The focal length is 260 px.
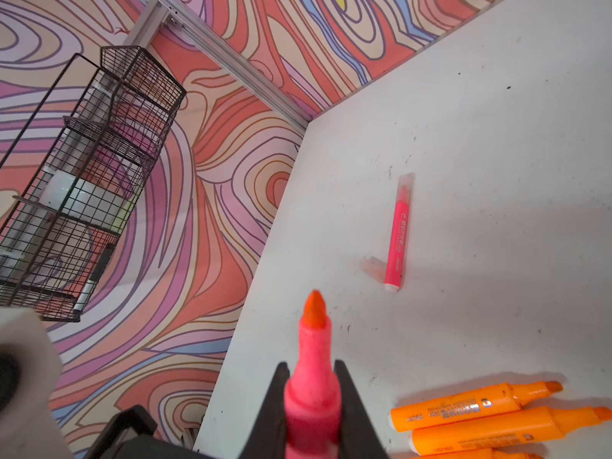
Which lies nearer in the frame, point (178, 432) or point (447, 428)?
point (447, 428)

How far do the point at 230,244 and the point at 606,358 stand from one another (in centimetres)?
57.3

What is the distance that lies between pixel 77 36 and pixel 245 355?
0.61m

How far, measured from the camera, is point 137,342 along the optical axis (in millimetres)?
499

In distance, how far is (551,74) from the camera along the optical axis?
23.8 cm

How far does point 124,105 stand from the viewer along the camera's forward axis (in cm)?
47.0

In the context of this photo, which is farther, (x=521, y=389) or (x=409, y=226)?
(x=409, y=226)

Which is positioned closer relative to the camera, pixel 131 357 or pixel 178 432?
pixel 131 357

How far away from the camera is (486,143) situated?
261mm

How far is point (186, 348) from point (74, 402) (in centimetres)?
18.3

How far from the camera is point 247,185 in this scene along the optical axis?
2.052 feet

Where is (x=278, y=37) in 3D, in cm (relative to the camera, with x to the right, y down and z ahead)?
(-5.6, -36.9, 52.6)

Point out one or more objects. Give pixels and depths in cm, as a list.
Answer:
- loose pen cap (372, 264): 31.1 cm

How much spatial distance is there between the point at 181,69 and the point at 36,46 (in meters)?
0.22

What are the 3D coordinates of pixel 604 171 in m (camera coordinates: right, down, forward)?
(0.213, -0.039, 0.182)

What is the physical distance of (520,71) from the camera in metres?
0.26

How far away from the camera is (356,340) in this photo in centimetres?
29.0

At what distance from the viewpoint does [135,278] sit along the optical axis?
499mm
